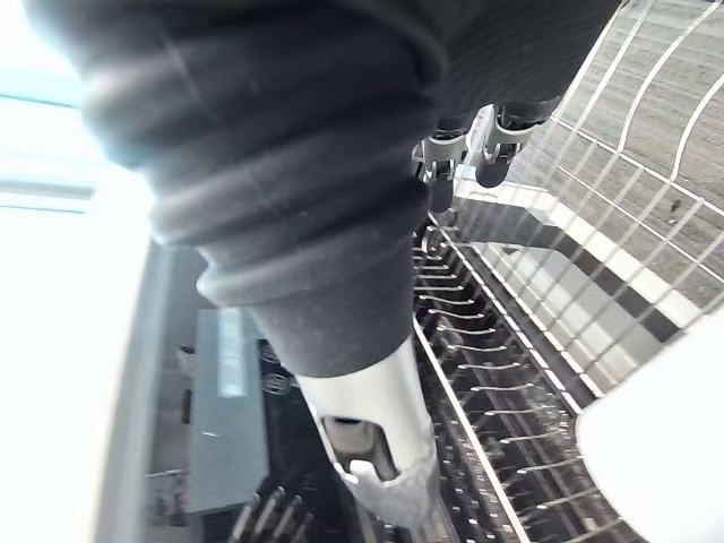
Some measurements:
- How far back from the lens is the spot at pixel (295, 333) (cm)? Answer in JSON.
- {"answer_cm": 6.6}
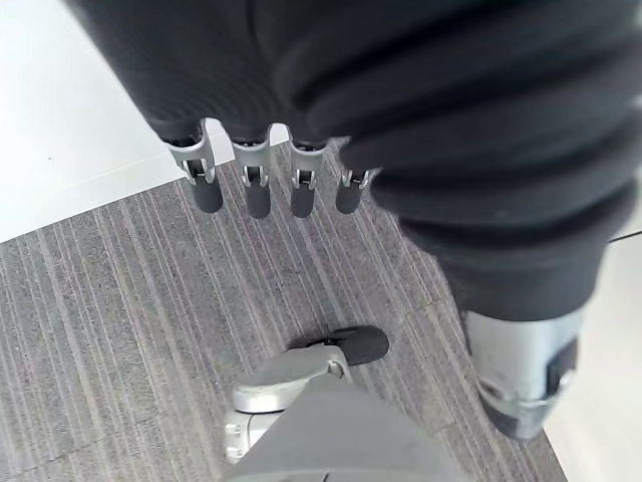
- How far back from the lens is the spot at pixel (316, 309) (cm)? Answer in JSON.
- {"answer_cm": 55.7}
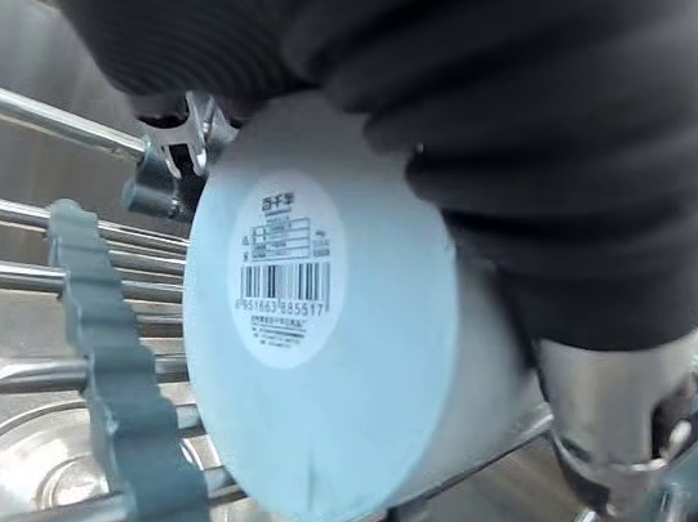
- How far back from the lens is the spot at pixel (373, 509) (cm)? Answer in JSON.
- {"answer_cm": 7.0}
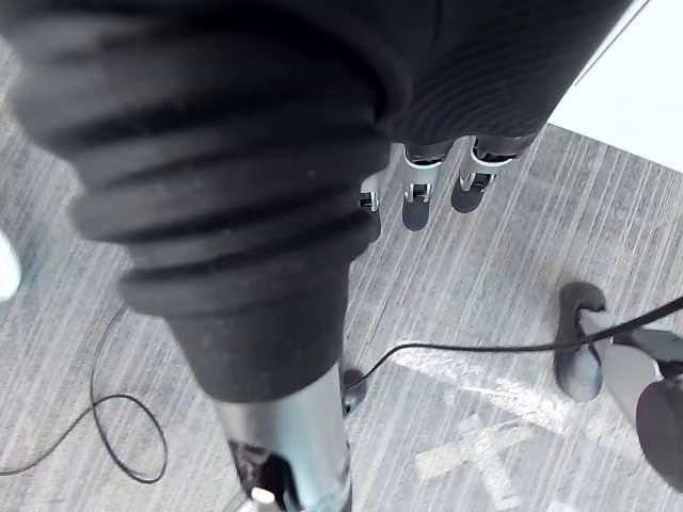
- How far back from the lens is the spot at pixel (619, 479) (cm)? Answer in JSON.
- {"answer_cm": 59.0}
